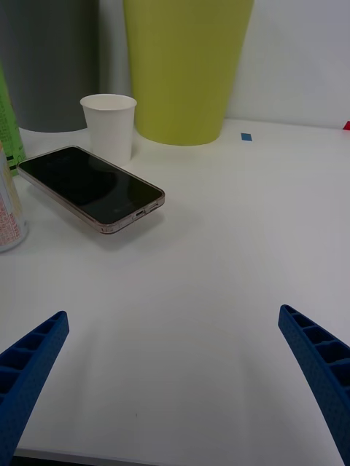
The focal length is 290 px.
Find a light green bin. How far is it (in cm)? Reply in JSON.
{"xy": [186, 69], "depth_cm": 40.4}
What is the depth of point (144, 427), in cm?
16.2
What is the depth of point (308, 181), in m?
0.414
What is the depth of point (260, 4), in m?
0.491
